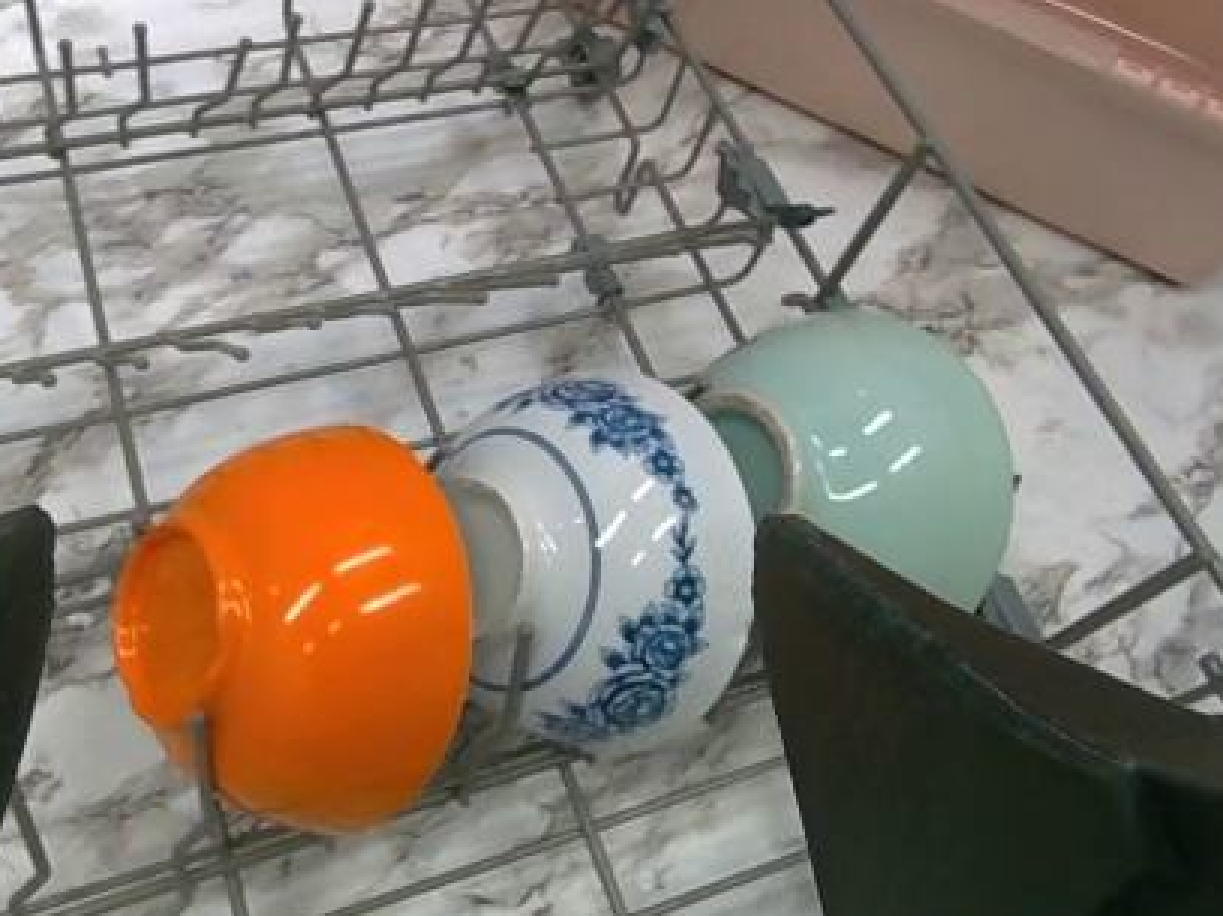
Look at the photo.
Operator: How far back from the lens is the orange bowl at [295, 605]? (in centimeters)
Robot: About 29.6 centimeters.
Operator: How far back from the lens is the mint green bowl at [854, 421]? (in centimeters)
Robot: About 34.2 centimeters.
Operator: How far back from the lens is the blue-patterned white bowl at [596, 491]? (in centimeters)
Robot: About 32.1 centimeters.
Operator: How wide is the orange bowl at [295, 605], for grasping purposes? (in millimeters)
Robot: It measures about 98 millimeters.
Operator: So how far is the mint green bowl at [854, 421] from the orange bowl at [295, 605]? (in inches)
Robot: Looks like 6.7 inches.
